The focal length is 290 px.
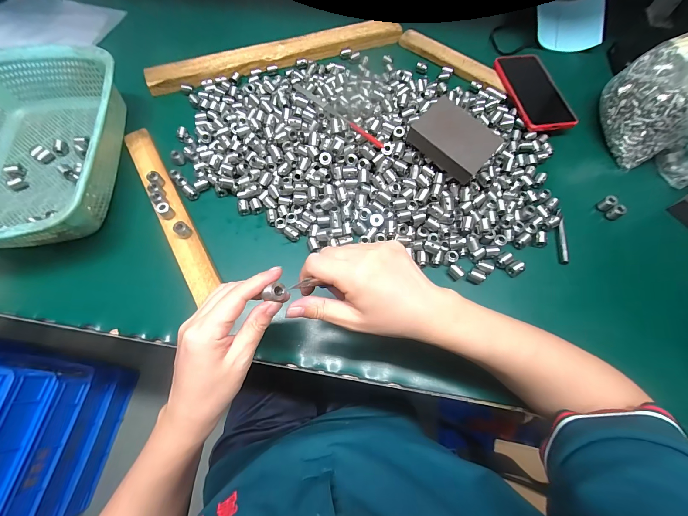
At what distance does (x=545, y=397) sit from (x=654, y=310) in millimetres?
302

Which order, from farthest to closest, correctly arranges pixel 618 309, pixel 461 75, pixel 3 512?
pixel 3 512 → pixel 461 75 → pixel 618 309

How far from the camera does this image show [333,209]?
0.389 meters

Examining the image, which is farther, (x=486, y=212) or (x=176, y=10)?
(x=176, y=10)

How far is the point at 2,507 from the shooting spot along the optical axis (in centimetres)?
63.2

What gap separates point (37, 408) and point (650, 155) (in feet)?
4.227

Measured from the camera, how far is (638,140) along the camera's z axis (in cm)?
41.6

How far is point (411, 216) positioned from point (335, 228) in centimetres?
9.9

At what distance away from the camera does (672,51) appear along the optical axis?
1.282 feet

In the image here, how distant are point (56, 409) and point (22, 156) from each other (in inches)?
25.53

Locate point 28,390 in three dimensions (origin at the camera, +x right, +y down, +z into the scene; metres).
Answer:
(-0.709, 0.299, 0.656)

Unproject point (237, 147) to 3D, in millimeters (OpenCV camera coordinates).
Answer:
(-151, -156, 413)

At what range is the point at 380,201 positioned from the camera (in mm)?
379

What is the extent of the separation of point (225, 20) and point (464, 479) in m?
1.213

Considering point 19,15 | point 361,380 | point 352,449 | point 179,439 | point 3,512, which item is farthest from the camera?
point 3,512

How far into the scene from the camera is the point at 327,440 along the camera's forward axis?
0.860 ft

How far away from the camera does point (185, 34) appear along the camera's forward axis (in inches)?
32.07

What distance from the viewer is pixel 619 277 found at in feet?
1.497

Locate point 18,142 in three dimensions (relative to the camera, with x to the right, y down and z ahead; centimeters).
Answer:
(-49.2, -17.5, 44.0)

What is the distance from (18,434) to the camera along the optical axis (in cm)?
64.5

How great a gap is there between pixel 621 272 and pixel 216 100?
69.7cm

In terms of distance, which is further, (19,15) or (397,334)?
(19,15)

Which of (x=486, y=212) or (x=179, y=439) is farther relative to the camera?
(x=486, y=212)
